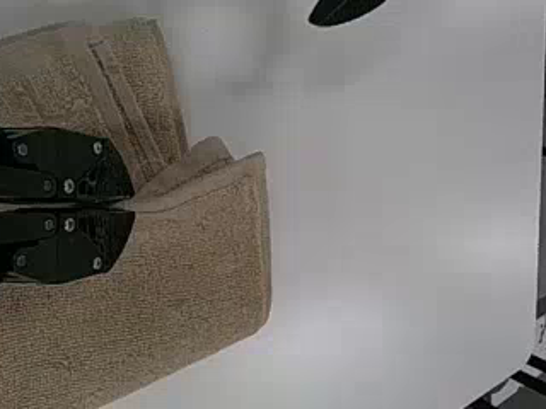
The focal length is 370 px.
Question: Let me know the depth of the point at (173, 43).
Answer: ~24.7 cm

Question: Which is nearer to us in this shot, the point at (178, 28) or the point at (323, 324)?
Answer: The point at (178, 28)

Question: What is the depth value of the point at (336, 297)?
Answer: ~35.1 cm

Question: How much distance lies between the point at (336, 297) and the point at (323, 324), point to point?
Answer: ~2.8 cm

Question: what depth is the point at (376, 367) at
Answer: ~39.1 cm

